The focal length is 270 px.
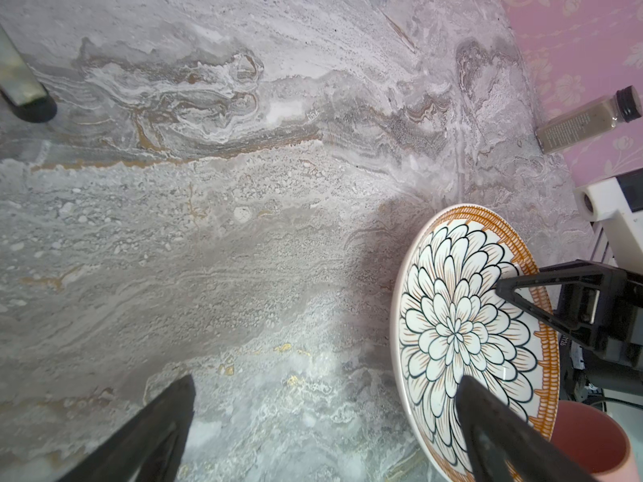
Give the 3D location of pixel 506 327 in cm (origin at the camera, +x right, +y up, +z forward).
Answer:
(18.8, -8.2, 27.4)

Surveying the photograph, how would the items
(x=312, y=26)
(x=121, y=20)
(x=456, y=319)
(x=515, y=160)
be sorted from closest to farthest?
(x=121, y=20) < (x=312, y=26) < (x=456, y=319) < (x=515, y=160)

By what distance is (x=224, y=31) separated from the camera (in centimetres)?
18.4

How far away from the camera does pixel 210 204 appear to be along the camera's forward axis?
0.162 m

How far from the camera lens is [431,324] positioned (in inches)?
9.05

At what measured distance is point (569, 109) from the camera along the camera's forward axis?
49.2cm

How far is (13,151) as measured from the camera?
0.123 m

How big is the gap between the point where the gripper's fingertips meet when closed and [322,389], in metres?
0.095

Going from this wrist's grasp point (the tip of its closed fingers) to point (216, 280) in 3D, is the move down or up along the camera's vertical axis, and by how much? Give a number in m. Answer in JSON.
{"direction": "up", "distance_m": 0.028}

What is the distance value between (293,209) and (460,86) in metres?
0.289

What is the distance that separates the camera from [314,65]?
0.220 meters

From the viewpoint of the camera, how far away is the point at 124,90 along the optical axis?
0.149m

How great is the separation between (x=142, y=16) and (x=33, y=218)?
123 millimetres

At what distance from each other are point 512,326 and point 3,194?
38.1cm

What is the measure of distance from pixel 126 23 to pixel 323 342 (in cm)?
21.5

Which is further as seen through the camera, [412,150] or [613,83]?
[613,83]

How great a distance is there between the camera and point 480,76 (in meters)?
0.367

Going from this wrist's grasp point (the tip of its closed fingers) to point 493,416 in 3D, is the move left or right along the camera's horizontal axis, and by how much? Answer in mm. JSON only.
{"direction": "right", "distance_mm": 48}

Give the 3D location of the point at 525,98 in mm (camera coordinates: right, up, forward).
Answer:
(334, 218, 434)

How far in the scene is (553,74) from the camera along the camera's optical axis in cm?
48.7

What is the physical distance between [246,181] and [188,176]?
3.4 centimetres

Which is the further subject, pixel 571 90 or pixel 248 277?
pixel 571 90

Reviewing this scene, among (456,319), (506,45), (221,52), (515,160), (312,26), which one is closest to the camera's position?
(221,52)

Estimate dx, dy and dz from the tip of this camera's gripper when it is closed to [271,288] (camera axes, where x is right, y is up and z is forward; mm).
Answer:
(-33, 21, 78)

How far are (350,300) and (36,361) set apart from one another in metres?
0.166

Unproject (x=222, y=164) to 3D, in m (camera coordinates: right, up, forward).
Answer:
(-0.062, 0.045, 0.169)
